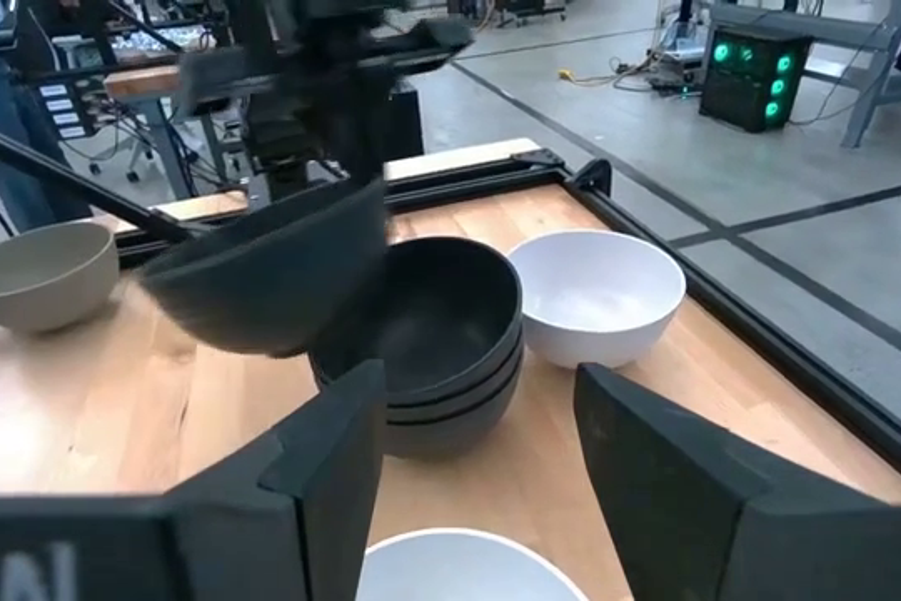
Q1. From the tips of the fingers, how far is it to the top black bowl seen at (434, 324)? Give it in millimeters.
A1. roughly 321 mm

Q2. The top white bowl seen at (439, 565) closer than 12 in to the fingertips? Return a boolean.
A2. true

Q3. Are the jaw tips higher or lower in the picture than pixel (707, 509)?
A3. higher

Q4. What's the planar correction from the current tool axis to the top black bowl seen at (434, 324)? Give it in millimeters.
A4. left 12 mm and down 115 mm

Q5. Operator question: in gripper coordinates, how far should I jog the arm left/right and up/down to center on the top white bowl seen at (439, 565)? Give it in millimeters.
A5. left 9 mm and down 168 mm

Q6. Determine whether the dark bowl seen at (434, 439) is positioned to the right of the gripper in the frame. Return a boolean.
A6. false

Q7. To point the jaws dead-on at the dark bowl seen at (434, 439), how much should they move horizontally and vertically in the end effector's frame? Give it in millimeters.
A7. left 12 mm and down 141 mm

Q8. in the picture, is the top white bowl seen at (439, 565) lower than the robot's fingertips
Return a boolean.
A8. true

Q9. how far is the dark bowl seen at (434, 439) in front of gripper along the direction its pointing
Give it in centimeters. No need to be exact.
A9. roughly 18 cm

